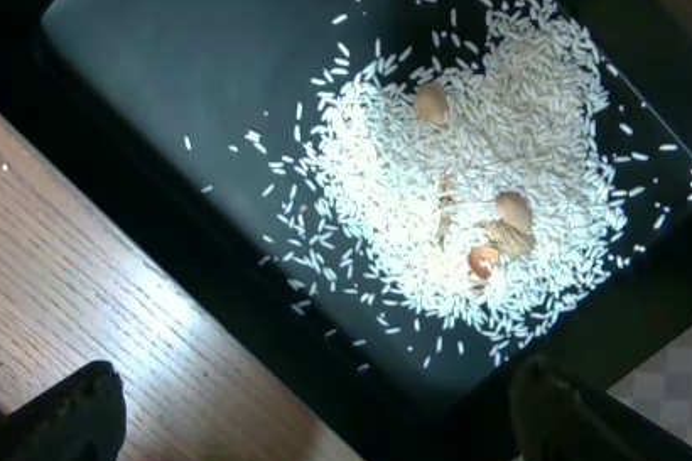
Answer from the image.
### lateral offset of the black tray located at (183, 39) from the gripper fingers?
left 2.1 inches

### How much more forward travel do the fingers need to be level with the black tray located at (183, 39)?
6.3 inches

